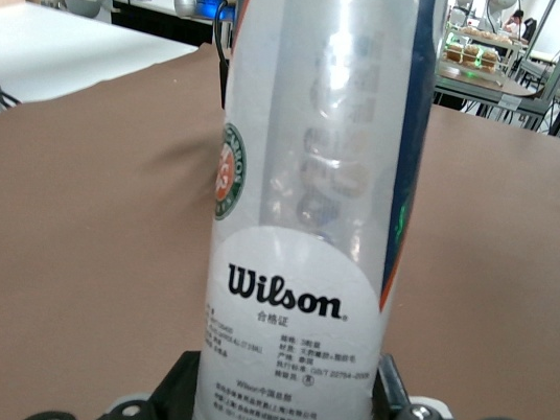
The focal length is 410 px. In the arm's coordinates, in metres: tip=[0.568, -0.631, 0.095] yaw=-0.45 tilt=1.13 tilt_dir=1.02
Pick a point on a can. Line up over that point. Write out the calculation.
Can: at (309, 250)
Spot straight below the gripper: (287, 386)
Offset right in the image ≈ -0.005 m (measured in the arm's xy plane; from this camera angle, the point appears right of the landing spot)
Offset up in the image ≈ -0.017 m (measured in the arm's xy plane; from this camera angle, the point appears above the landing spot)
Image right, in the arm's axes = (cos(yaw), sin(yaw)) = (cos(-0.45), sin(-0.45)) = (0.900, -0.435)
Image up, in the arm's axes = (-sin(yaw), cos(yaw)) = (0.435, 0.900)
Move = offset right * image right + offset up * image up = -0.005 * (0.900, -0.435) + (-0.017) * (0.435, 0.900) = (-0.012, -0.013) m
New position = tip + move = (0.568, -0.631) + (-0.012, -0.013) = (0.556, -0.644) m
Distance to move = sqrt((-0.012)^2 + (-0.013)^2) = 0.018 m
Lined up before the move (within 0.02 m)? 0.018 < 0.02, so yes
